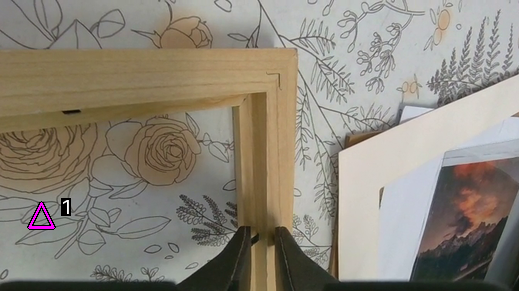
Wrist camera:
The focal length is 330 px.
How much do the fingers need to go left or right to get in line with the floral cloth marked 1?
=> Probably 71 mm to the left.
